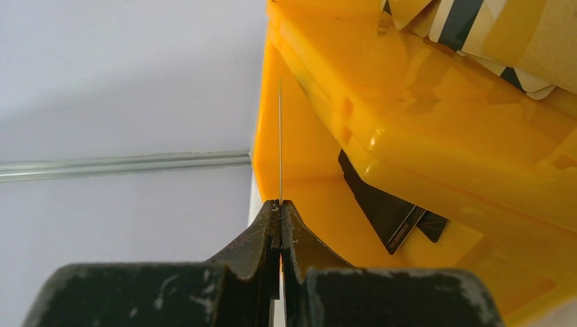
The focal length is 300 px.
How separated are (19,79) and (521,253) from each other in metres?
0.664

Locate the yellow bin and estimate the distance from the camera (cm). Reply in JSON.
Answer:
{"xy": [319, 163], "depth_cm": 24.4}

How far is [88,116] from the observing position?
22.45 inches

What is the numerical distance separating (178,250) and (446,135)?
0.646 metres

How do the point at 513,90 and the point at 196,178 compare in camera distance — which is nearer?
the point at 513,90

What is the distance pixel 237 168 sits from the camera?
0.768 m

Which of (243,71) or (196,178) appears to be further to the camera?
(196,178)

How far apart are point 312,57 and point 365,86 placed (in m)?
0.032

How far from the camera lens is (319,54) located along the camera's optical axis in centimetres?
10.9

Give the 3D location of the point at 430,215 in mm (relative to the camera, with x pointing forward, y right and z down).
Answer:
(159, 77, 27)

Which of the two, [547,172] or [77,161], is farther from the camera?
[77,161]

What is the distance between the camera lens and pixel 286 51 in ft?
0.477

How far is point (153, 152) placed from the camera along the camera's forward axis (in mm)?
700

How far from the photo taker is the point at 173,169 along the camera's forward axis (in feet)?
2.389

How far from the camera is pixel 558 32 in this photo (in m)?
0.092

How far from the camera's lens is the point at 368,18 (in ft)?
0.550

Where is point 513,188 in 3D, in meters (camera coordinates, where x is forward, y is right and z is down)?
(0.067, 0.052, 0.005)
